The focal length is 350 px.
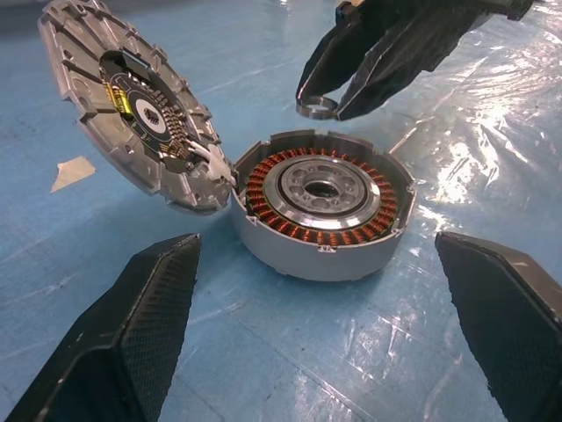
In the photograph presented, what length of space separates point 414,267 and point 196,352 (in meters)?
0.113

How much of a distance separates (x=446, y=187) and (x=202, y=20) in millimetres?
450

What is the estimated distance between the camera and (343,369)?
13.7 centimetres

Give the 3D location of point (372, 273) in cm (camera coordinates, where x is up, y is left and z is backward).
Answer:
(-3.0, -4.5, -17.2)

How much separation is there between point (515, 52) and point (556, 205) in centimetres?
34.1

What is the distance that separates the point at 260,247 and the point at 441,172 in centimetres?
15.4

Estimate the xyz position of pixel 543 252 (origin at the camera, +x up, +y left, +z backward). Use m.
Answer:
(-0.021, -0.145, -0.188)

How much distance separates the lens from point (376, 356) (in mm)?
141

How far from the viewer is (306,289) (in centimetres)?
16.4

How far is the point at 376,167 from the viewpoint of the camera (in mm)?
201

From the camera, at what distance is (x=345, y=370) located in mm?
137

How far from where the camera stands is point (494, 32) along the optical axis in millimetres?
521

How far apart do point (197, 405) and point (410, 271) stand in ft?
0.380

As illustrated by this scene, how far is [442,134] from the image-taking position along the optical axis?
0.281 metres

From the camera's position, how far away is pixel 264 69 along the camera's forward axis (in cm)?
37.2

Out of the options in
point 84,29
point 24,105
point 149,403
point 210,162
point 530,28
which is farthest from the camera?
point 530,28

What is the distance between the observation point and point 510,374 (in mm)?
71

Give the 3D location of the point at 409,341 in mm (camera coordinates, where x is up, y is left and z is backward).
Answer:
(-54, -55, -147)

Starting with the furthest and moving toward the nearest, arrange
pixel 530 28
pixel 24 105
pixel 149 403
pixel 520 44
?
pixel 530 28 → pixel 520 44 → pixel 24 105 → pixel 149 403

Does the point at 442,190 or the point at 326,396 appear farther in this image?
the point at 442,190

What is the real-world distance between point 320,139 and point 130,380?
0.560 feet

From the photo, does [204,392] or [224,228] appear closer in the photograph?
[204,392]

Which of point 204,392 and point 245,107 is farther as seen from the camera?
point 245,107
